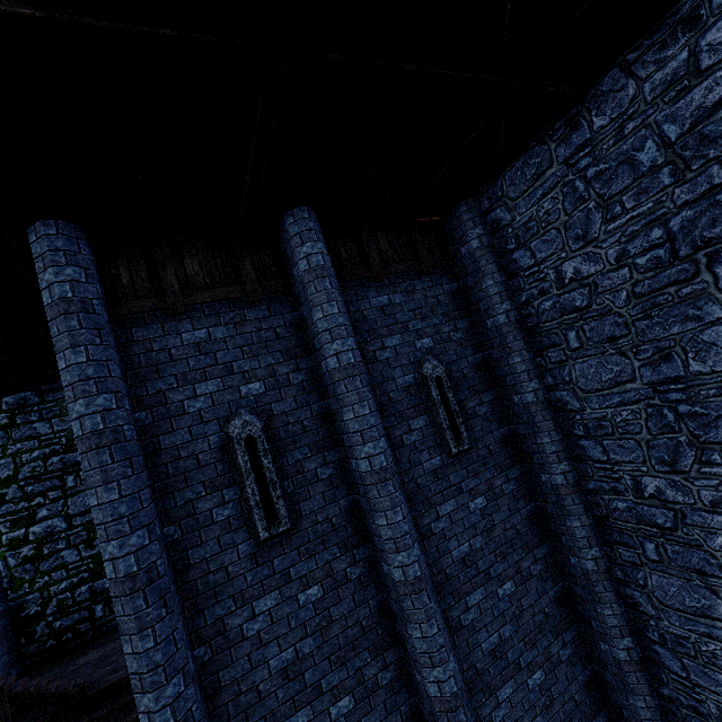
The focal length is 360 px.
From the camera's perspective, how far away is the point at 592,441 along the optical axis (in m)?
5.96

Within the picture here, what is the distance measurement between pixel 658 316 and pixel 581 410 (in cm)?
189

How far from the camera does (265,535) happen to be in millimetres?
4883

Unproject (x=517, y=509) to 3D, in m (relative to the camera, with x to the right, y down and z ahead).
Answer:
(2.90, 2.75, 6.70)

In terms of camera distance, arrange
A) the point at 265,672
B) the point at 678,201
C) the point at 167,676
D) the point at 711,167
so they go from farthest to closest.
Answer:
the point at 265,672 > the point at 678,201 > the point at 711,167 > the point at 167,676

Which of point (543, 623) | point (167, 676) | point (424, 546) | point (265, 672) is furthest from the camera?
point (543, 623)

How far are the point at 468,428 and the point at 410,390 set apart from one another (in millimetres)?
1369

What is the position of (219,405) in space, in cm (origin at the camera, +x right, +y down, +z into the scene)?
(-200, 63, 510)

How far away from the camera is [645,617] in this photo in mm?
5859

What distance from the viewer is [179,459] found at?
4770mm

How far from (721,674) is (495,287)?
6.51 metres

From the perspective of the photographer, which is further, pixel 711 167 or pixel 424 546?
pixel 424 546

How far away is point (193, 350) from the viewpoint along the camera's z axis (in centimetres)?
512

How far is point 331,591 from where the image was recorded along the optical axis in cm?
515

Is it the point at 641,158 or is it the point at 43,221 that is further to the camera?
the point at 641,158

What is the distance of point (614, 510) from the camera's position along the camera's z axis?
19.4ft

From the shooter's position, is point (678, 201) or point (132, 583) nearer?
point (132, 583)

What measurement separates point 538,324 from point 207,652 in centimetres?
683

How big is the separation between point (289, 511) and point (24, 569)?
9.20 meters

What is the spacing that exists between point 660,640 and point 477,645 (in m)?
2.88

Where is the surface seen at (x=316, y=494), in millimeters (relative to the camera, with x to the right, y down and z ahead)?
(-661, 1983, 5355)

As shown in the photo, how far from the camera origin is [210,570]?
4641 millimetres

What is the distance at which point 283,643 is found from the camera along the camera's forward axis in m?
4.79
